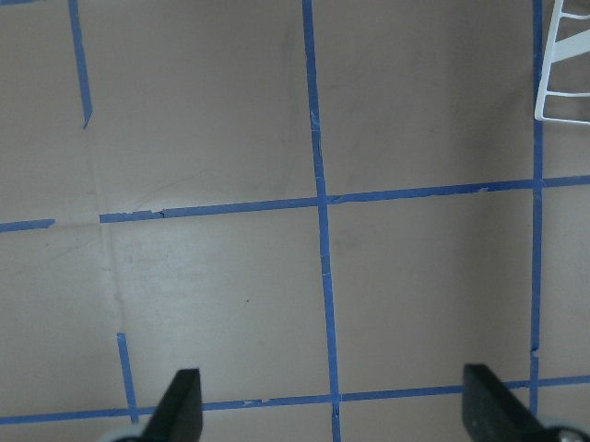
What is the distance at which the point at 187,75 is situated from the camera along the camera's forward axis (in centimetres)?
45.5

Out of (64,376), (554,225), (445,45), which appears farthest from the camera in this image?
(64,376)

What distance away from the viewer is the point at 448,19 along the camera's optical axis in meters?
0.444

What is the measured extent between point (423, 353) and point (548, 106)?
12.08 inches

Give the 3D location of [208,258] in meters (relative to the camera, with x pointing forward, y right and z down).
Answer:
(0.488, -0.100, 0.042)

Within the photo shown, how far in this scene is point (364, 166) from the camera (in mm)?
469

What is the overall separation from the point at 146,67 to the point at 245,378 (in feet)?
1.213

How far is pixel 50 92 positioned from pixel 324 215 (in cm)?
32.4

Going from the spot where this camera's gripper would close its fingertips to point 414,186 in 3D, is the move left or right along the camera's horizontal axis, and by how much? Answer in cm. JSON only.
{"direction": "right", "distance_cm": 11.8}

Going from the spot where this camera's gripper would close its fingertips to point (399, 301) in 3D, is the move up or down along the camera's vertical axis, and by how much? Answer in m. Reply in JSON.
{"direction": "down", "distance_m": 0.035}

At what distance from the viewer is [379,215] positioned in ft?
1.570

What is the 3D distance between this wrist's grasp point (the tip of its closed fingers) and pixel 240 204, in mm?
335

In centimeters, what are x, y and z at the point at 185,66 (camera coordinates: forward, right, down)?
(45.3, -11.8, -16.3)

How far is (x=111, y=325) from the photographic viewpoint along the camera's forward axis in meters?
0.502

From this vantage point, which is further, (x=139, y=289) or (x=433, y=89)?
(x=139, y=289)

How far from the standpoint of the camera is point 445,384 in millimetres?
511

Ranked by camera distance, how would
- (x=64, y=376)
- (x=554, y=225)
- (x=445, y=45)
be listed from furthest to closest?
(x=64, y=376)
(x=554, y=225)
(x=445, y=45)

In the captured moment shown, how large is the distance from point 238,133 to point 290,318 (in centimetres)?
21.9

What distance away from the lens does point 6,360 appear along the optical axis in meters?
0.511

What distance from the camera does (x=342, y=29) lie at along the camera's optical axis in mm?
446

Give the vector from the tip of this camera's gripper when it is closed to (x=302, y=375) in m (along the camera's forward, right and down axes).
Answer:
(0.351, -0.005, 0.126)

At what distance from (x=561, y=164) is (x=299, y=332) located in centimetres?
34.8

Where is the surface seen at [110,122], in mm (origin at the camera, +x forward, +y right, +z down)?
(464, -202, -107)

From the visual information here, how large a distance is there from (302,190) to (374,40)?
17.3 cm

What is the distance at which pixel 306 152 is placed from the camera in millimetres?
467

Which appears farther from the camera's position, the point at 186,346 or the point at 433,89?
the point at 186,346

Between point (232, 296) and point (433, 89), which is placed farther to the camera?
point (232, 296)
